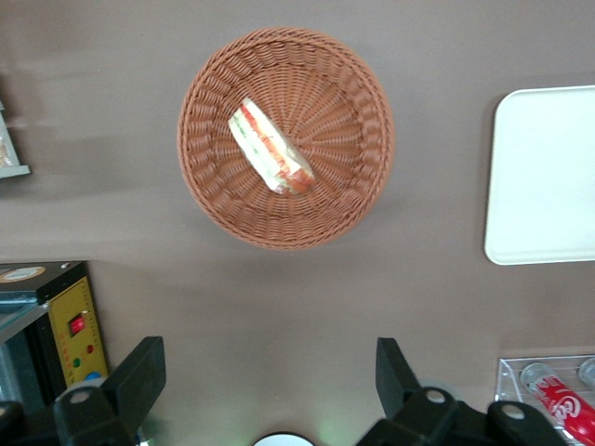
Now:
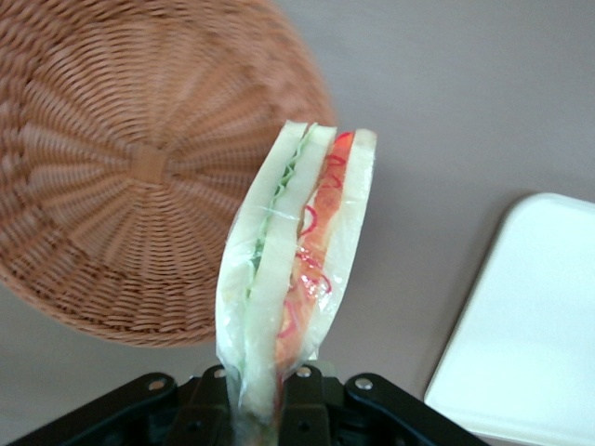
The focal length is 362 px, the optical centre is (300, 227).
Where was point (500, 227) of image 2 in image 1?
[494, 120]
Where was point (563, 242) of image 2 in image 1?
[538, 118]
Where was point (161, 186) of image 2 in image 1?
hidden
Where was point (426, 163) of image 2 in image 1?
[436, 97]
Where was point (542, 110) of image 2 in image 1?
[494, 44]
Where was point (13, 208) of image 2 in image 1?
[219, 191]
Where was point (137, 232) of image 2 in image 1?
hidden
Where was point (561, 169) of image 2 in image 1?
[518, 74]
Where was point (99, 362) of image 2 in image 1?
[273, 282]
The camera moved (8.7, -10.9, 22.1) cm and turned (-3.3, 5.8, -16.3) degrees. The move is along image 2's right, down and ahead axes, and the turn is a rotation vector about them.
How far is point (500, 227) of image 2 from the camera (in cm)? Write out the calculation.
Same point in image 1: (494, 120)
Lens distortion: small
Corrected for the turn = (494, 120) rotated by (3.3, -5.8, 16.3) degrees = (476, 155)
Shift in y = 155 - 227 = -72 px
Pixels from centre = 155 - 227 = -72 px
Depth = (focal length * move down - pixels from centre * move ahead) / shift = (362 * (-10.9) - (-72) * 22.1) / (-72) = (-3945.8 - (-1591.2)) / (-72) = -2354.6 / (-72) = 32.7 cm
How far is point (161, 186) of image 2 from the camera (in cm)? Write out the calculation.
Same point in image 1: hidden, so can't triangulate
Estimated depth: about 30.1 cm
